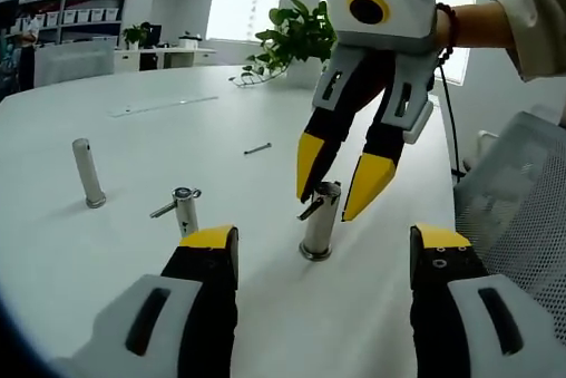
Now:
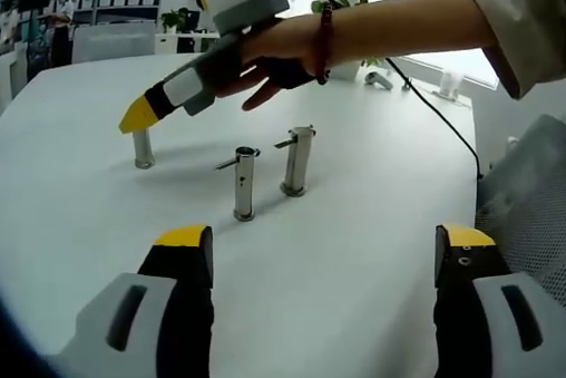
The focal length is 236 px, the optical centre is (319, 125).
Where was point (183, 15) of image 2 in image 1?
[145, 29]
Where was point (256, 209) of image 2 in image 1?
hidden
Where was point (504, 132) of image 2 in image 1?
[474, 126]
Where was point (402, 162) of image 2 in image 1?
hidden
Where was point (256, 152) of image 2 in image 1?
[196, 192]
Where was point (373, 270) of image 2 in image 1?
[346, 310]
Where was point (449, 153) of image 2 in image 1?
[420, 159]
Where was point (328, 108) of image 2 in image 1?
[288, 122]
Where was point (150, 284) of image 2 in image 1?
on the gripper
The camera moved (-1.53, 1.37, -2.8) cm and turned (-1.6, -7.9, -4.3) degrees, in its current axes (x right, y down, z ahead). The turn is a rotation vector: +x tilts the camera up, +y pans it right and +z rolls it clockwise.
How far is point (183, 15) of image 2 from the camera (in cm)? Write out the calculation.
Same point in image 1: (145, 29)
Lens distortion: too large to triangulate
Depth by eye ≈ 276.4 cm
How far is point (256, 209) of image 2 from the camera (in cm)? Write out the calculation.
Same point in image 1: hidden, so can't triangulate
Depth by eye ≈ 19.4 cm
